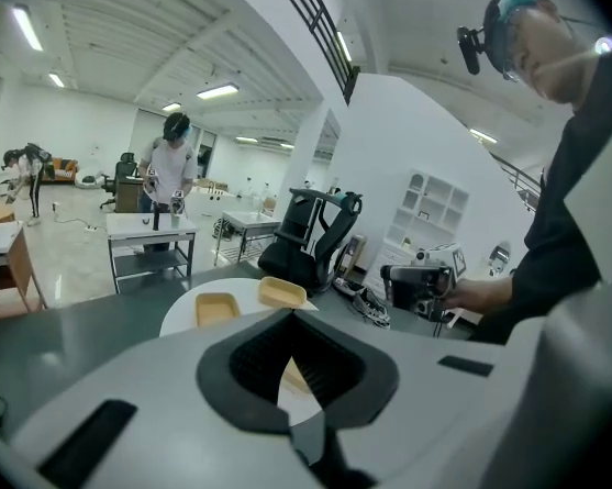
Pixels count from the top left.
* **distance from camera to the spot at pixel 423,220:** 7 ft
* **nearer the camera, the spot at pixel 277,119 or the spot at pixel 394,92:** The spot at pixel 394,92
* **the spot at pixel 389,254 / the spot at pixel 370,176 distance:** 4 ft
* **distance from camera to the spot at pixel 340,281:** 7 ft
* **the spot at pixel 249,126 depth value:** 14 ft
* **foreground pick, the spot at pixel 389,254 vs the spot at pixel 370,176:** The spot at pixel 389,254
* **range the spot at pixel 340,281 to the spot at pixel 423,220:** 5 ft
